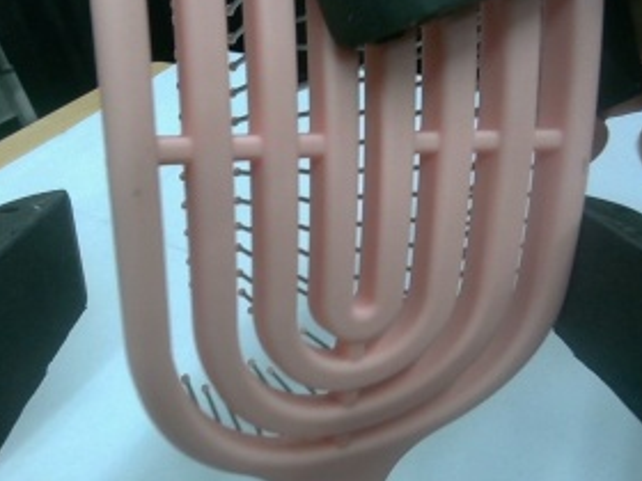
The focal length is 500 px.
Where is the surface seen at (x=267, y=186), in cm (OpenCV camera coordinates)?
(-0.8, -0.8, 6.9)

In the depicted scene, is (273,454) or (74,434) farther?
(74,434)

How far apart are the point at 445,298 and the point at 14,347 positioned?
0.217 feet

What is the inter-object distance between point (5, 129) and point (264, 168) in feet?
6.04

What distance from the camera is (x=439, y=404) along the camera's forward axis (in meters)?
0.09

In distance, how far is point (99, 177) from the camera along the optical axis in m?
0.37

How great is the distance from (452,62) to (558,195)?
0.083 feet

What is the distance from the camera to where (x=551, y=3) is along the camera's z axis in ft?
0.25

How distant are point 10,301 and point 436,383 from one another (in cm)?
6.9

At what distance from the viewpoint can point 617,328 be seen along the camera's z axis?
74 mm

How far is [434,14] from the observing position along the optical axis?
0.06 m

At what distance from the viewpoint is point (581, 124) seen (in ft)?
0.27

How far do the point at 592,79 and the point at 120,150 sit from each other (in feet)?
0.23

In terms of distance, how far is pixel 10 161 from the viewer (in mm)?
438

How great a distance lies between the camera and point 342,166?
7.2 cm

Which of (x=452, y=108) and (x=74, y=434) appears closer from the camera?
(x=452, y=108)

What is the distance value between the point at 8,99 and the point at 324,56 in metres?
1.82

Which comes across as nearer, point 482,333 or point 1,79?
point 482,333

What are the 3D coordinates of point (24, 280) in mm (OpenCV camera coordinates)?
(-44, 6, 70)

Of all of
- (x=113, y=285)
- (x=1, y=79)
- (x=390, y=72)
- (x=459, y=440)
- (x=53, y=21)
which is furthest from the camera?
(x=53, y=21)

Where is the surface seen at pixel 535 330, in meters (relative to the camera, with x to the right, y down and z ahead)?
(0.033, 0.014, 0.081)

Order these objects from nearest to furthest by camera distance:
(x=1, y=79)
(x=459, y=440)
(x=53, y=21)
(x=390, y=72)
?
(x=390, y=72), (x=459, y=440), (x=1, y=79), (x=53, y=21)

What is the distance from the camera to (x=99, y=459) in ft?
0.65
